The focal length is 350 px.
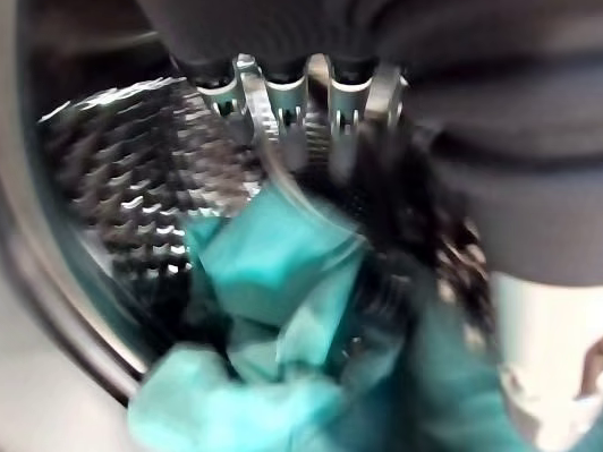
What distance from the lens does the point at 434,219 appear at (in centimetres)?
13.6

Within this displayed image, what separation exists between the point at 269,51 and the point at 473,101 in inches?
1.40

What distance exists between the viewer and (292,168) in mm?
134

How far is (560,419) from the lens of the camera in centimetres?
6.6

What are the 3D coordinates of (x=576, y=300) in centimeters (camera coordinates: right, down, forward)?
(4.3, 1.2, 5.2)

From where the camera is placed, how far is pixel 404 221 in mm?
142

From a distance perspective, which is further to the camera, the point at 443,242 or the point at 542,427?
the point at 443,242

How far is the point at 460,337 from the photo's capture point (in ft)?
0.36

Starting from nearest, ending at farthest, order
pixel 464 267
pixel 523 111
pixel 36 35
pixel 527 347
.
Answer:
pixel 523 111 → pixel 527 347 → pixel 464 267 → pixel 36 35

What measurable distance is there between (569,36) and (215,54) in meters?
0.05

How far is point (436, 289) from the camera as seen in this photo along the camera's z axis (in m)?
0.12

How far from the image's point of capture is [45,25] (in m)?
0.17

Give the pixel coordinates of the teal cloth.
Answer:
(280, 329)

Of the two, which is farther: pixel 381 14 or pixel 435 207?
pixel 435 207

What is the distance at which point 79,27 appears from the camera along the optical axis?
0.18 meters

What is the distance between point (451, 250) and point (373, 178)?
0.141 ft

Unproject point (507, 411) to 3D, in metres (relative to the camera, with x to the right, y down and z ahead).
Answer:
(0.044, 0.039, 0.071)
